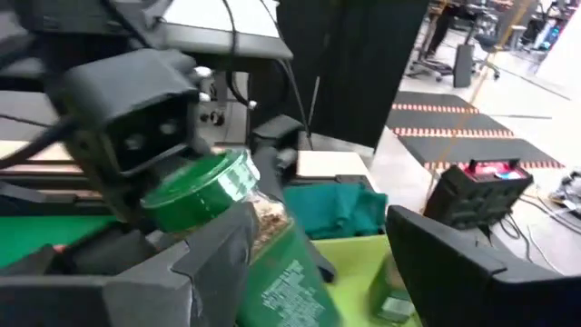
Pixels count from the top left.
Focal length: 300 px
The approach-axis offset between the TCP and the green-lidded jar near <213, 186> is 0.01 metres.
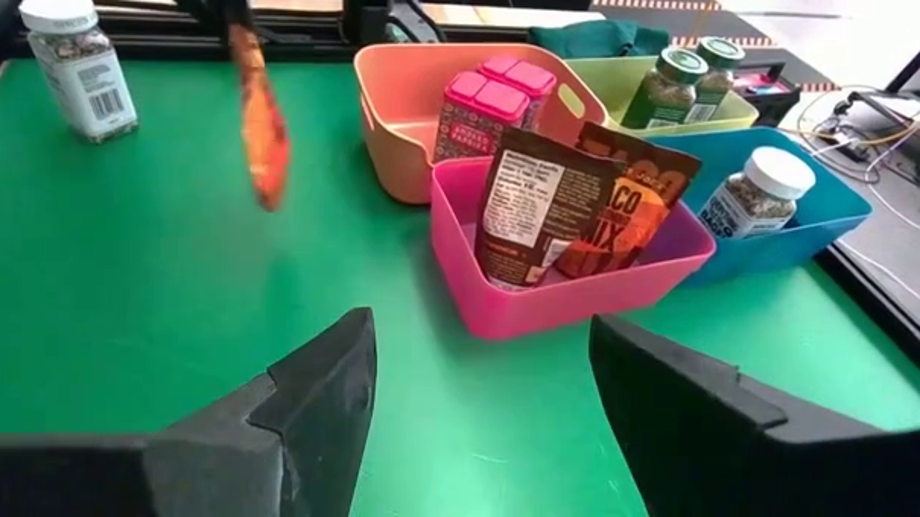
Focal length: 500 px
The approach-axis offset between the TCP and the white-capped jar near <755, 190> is 0.26 metres.
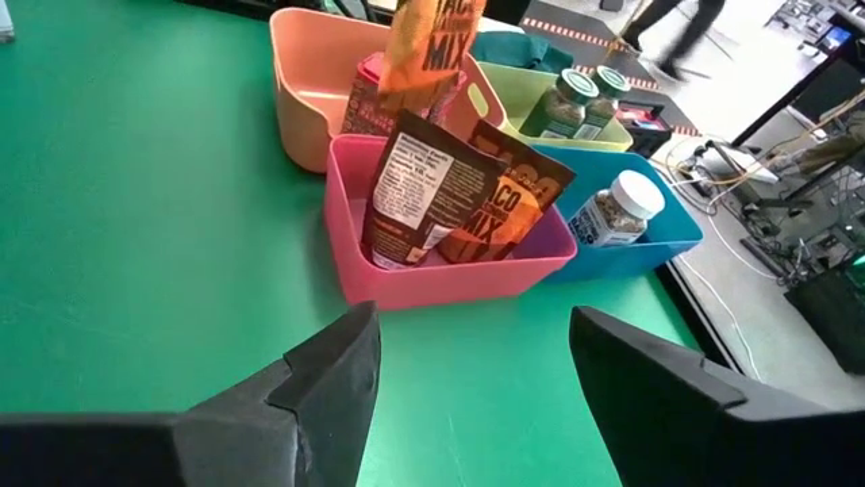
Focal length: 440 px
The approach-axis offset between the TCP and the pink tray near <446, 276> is 0.18 metres.
